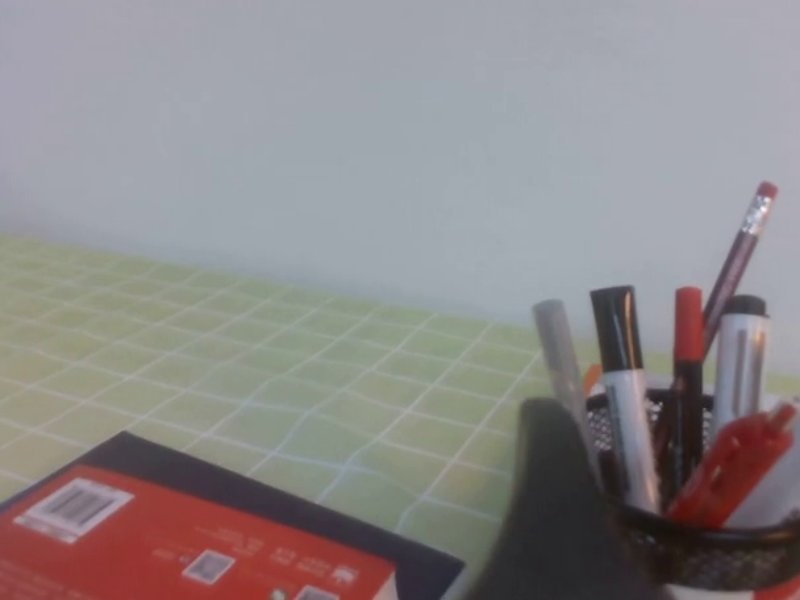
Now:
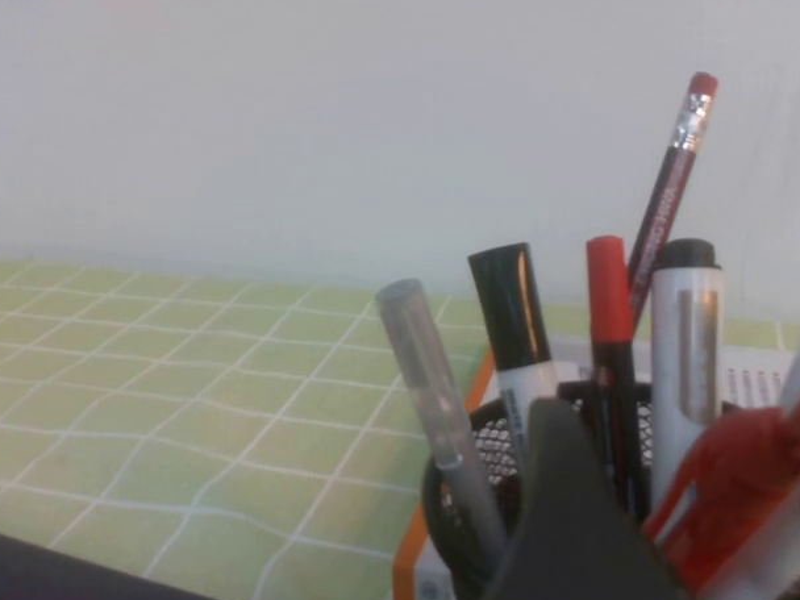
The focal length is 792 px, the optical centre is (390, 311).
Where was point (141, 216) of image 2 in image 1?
[299, 240]
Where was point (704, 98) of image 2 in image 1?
[766, 199]
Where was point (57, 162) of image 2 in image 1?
[238, 190]
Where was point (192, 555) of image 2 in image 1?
[347, 498]
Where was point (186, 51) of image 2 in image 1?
[358, 112]
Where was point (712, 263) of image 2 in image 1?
[763, 313]
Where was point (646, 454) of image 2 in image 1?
[704, 440]
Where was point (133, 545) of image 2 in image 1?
[303, 486]
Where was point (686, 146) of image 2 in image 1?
[751, 232]
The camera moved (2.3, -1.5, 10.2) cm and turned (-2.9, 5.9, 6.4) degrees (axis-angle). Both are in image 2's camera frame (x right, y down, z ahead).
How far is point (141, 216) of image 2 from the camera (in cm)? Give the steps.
In image 1: (299, 240)
Lens distortion: small
With the camera's turn undone = (299, 240) rotated by (2.9, -5.9, -6.4) degrees = (205, 213)
Parallax in x = 205 - 141 = 64 px
Pixels from centre = 205 - 390 = -185 px
Depth = (focal length * move right - pixels from centre * move ahead) / parallax = (792 * 2.3 - (-185) * 10.2) / 64 = (1821.6 - (-1887)) / 64 = 3708.6 / 64 = 57.9 cm
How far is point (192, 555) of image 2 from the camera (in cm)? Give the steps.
In image 1: (347, 498)
Lens distortion: small
With the camera's turn undone = (347, 498) rotated by (2.9, -5.9, -6.4) degrees = (285, 466)
Parallax in x = 285 - 192 = 93 px
Pixels from centre = 285 - 390 = -105 px
Depth = (focal length * move right - pixels from centre * move ahead) / parallax = (792 * 2.3 - (-105) * 10.2) / 93 = (1821.6 - (-1071)) / 93 = 2892.6 / 93 = 31.1 cm
